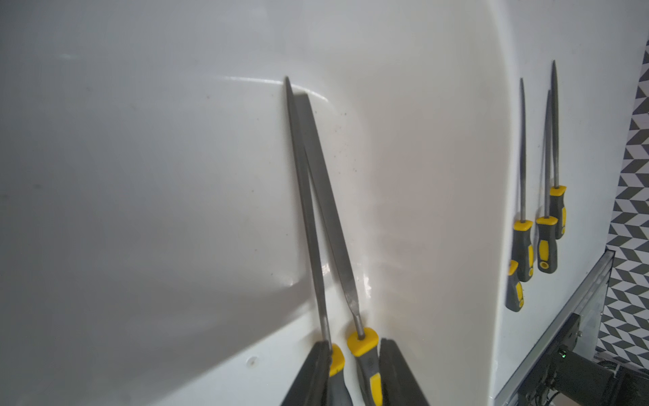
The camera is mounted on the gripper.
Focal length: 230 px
file visible?
=> yes
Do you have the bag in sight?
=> no
